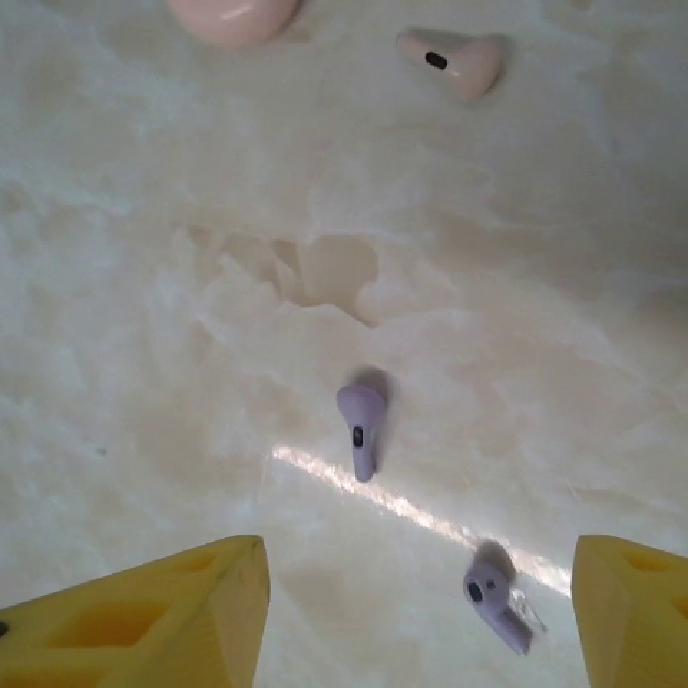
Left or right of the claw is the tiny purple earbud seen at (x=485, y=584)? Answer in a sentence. Measured against the claw, the tiny purple earbud seen at (x=485, y=584) lies right.
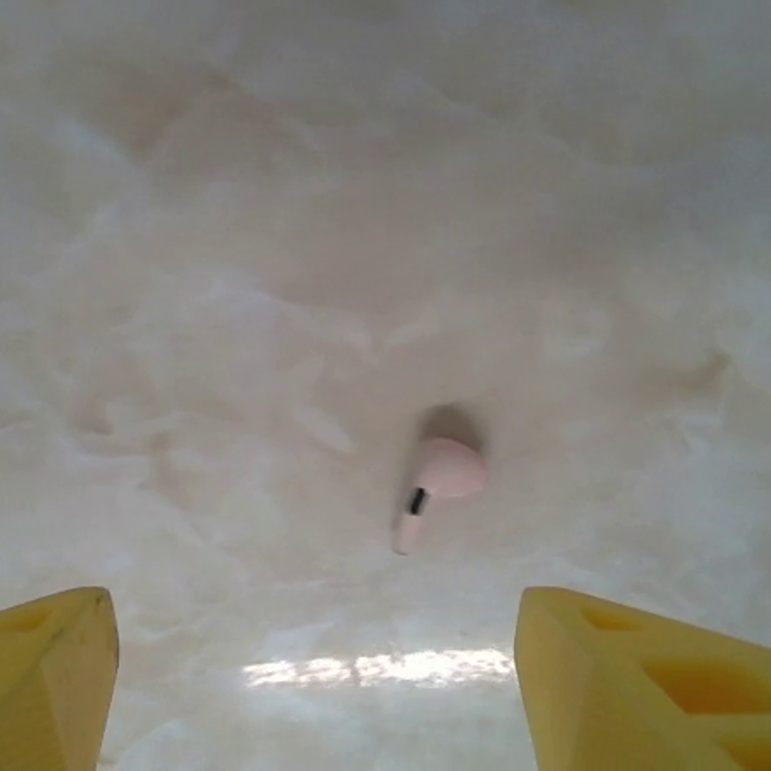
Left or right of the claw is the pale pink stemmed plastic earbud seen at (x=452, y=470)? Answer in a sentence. Measured against the claw, the pale pink stemmed plastic earbud seen at (x=452, y=470) lies right.
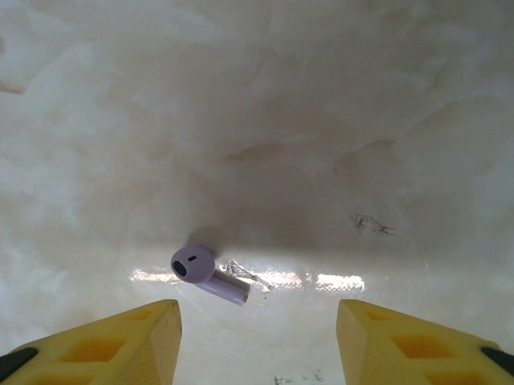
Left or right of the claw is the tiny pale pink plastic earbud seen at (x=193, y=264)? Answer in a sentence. Measured against the claw, the tiny pale pink plastic earbud seen at (x=193, y=264) lies left.
